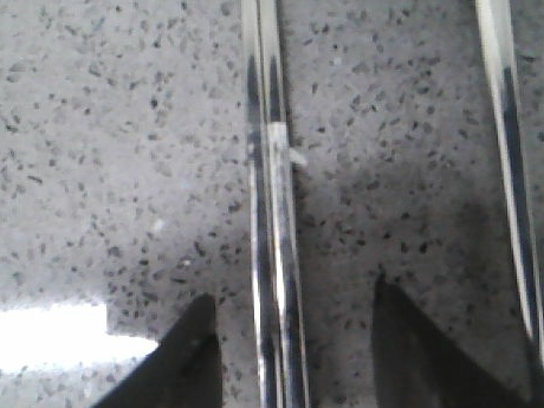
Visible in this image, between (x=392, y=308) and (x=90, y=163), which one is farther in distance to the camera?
(x=90, y=163)

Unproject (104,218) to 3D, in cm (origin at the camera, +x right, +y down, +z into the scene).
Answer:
(-4.2, 0.3, 14.7)

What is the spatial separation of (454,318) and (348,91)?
6.2cm

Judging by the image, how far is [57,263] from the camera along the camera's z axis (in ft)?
0.48

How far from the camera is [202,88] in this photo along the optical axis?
0.14m

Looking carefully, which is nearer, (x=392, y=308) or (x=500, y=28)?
(x=392, y=308)

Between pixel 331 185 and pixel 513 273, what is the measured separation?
0.162 feet

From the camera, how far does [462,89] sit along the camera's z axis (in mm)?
141

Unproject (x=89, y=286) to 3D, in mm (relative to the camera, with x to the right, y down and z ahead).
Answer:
(-45, 20, 148)

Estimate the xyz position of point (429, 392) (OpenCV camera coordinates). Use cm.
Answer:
(2.1, 2.5, 7.8)

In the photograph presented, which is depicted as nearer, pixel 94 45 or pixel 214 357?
pixel 214 357

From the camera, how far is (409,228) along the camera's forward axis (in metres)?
0.14

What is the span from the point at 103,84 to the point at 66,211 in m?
0.03

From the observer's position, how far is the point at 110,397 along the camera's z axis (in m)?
0.08

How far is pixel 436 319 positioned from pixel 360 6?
0.08 meters

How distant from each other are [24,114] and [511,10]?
0.403 feet

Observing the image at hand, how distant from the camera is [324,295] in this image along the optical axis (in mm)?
146

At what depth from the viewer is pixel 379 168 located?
14.3 cm

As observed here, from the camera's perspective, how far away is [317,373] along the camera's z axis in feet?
0.48

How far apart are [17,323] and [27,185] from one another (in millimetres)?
34

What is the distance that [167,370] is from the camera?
0.282 ft
